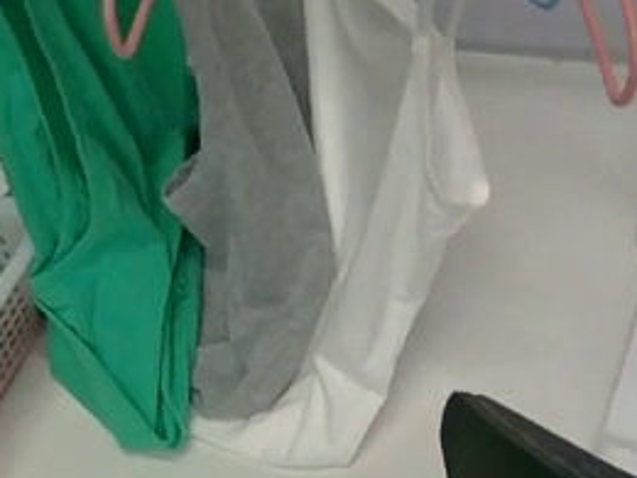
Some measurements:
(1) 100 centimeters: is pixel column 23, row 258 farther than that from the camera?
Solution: No.
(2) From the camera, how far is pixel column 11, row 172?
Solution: Approx. 55.8 centimeters.
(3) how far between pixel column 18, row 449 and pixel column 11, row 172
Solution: Approx. 20.3 centimeters.
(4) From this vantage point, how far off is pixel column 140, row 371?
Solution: Approx. 60.7 centimeters.
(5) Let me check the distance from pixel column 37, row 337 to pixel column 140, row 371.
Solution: Approx. 12.2 centimeters.
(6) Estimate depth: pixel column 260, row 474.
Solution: Approx. 59.7 centimeters.
